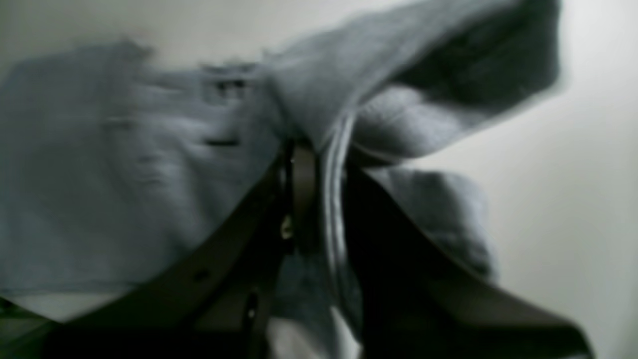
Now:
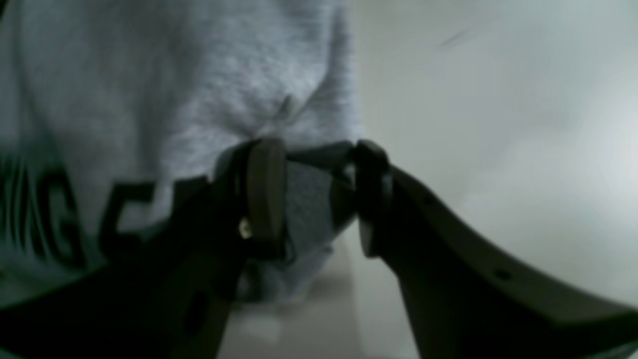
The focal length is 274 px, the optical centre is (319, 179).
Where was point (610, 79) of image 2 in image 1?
[214, 39]
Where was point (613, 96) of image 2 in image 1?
[218, 47]
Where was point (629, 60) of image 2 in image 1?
[219, 27]
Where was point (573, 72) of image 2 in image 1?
[196, 42]
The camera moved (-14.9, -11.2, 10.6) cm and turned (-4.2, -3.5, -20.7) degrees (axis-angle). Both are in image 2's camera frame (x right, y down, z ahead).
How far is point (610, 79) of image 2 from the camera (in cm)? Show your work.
In image 1: (214, 39)
Lens distortion: too large to triangulate
Estimated depth: about 11.5 cm
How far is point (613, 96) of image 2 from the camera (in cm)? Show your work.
In image 1: (218, 47)
Lens distortion: too large to triangulate
Estimated depth: about 11.5 cm
